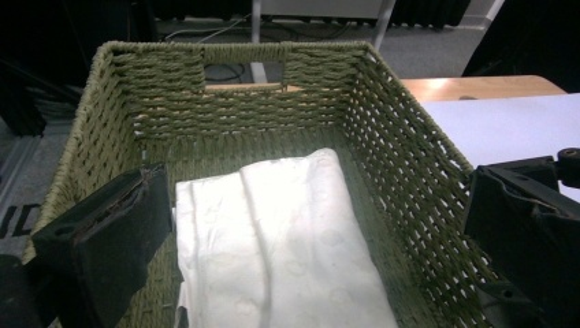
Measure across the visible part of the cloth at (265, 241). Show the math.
True size ≈ 15.7 cm
Edges: (177, 245), (363, 237)
Size in the image = √((363 − 177)² + (245 − 237)²) = 186 px
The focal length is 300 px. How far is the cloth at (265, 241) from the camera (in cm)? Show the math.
Distance from the camera = focal length × true size / size in the image = 300 × 15.7 / 186 = 25.3 cm
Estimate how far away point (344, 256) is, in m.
0.24
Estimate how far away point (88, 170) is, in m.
0.20
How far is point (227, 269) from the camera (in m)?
0.23
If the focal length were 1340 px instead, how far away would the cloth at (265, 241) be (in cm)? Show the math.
Distance from the camera = focal length × true size / size in the image = 1340 × 15.7 / 186 = 113.1 cm
